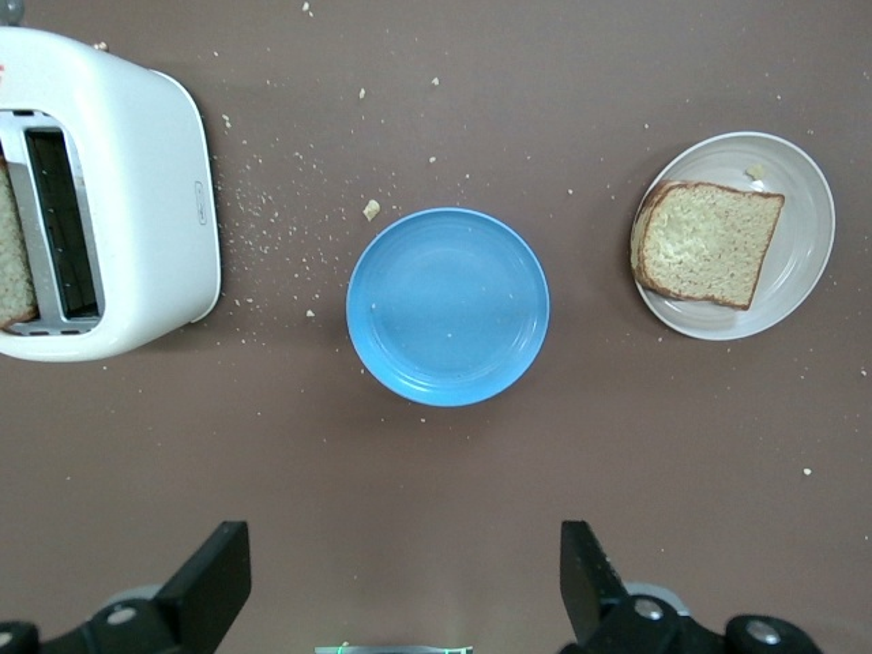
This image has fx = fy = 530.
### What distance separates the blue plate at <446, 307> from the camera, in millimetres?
The camera is 533 millimetres from the blue plate at <446, 307>.

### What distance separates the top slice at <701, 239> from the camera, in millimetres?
The camera is 490 millimetres from the top slice at <701, 239>.

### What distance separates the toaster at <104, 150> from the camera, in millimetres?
The camera is 345 millimetres from the toaster at <104, 150>.

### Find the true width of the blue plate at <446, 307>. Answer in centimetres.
My estimate is 19.7 centimetres.

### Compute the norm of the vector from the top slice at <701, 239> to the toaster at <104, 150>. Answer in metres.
Close to 0.488 metres.

